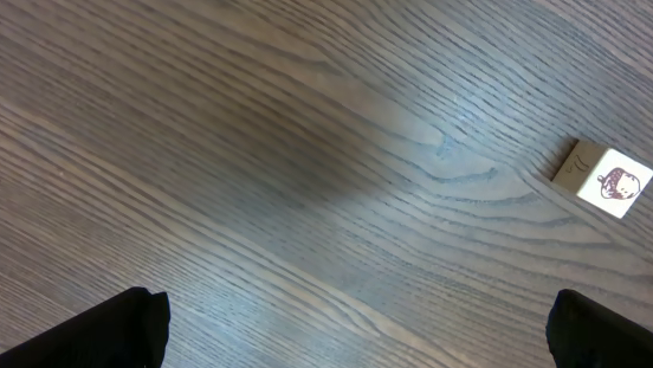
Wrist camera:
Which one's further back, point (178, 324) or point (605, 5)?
Point (178, 324).
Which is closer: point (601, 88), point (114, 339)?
Point (114, 339).
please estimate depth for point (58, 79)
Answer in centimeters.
Around 23.3 centimetres.
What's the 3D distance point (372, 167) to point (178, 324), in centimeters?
Around 17.3 centimetres.
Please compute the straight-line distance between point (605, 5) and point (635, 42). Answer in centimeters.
Around 2.8 centimetres.
